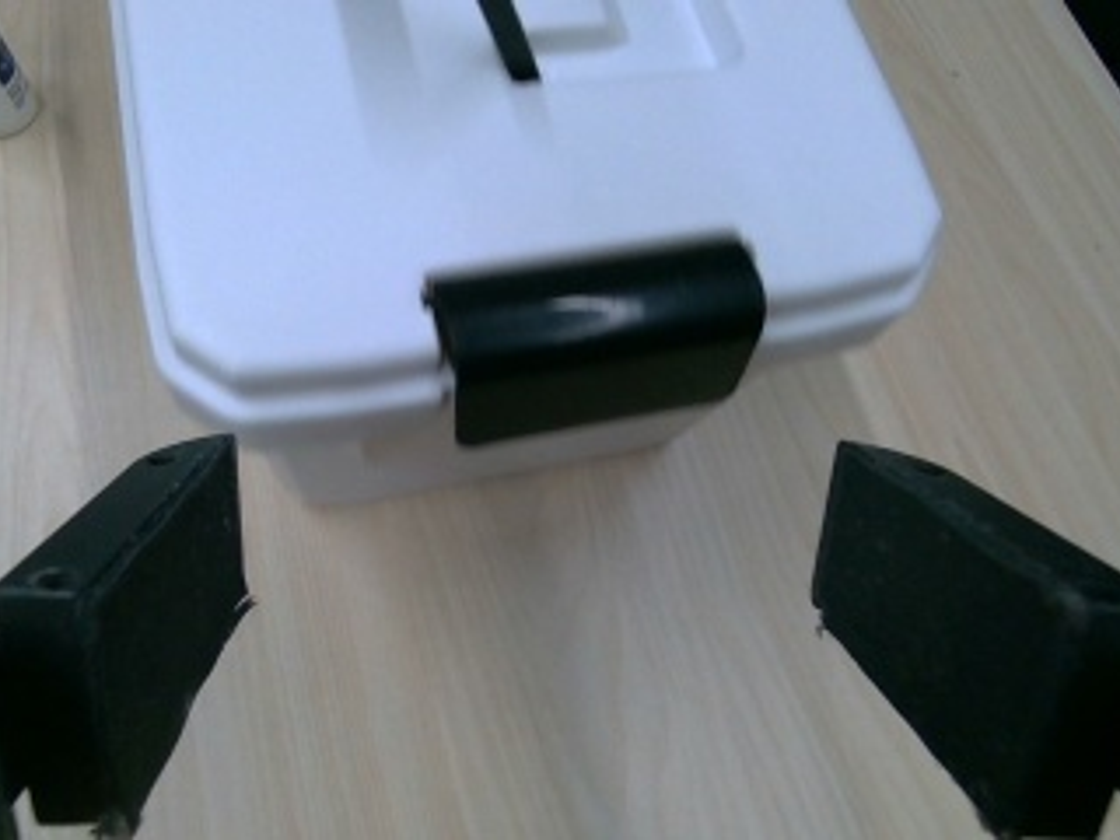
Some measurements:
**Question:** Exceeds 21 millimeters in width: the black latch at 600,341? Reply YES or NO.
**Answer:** YES

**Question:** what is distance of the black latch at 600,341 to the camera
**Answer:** 15.5 centimeters

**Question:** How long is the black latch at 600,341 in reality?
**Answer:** 6.6 centimeters

